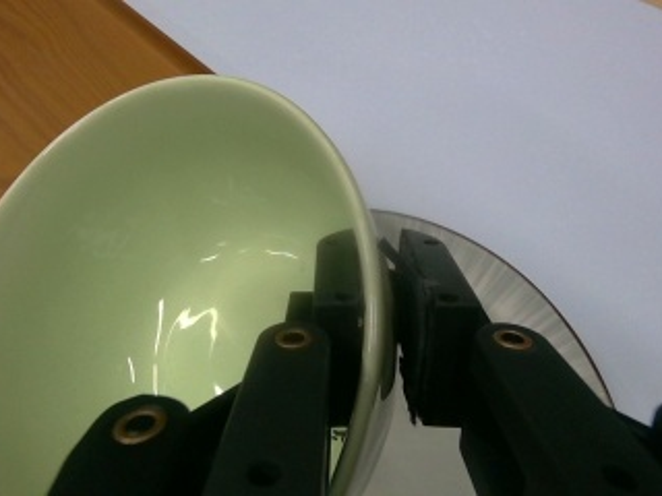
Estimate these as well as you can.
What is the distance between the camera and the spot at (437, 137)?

Roughly 243 mm.

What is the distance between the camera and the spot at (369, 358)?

Roughly 76 mm.

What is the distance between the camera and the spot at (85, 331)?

Roughly 162 mm.

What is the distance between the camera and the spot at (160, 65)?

Roughly 286 mm.

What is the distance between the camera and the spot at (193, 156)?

Roughly 152 mm.

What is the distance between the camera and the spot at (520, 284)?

Roughly 171 mm.

